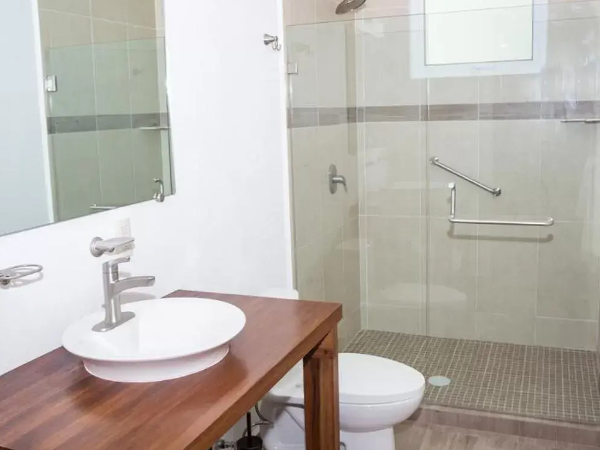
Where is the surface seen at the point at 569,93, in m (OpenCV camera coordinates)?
(1.33, -0.65, 3.43)

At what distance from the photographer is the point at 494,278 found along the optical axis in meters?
3.72

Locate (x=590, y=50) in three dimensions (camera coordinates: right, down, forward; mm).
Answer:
(1394, -836, 3345)

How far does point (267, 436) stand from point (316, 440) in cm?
58

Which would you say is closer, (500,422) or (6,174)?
(6,174)

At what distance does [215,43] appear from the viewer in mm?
2419

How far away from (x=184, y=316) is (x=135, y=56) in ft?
2.51

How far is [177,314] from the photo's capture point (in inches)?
70.0

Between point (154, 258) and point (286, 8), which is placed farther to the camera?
point (286, 8)

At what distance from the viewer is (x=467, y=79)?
365cm

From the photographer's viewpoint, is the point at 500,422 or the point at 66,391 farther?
the point at 500,422

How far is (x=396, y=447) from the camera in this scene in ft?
9.25

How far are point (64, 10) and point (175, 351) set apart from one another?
910 millimetres

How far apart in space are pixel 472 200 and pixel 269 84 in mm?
1413

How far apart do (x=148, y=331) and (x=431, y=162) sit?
239 centimetres

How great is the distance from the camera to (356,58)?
3.79 m

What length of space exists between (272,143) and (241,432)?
3.85 ft

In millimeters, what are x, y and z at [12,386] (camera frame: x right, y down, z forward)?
(-603, 339, 1456)

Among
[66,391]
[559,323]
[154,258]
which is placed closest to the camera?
[66,391]

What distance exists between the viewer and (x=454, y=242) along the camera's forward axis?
3771 millimetres

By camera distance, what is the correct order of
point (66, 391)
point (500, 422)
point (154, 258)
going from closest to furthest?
point (66, 391)
point (154, 258)
point (500, 422)

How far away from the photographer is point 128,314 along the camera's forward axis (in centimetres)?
168

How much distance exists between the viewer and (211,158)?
240 centimetres
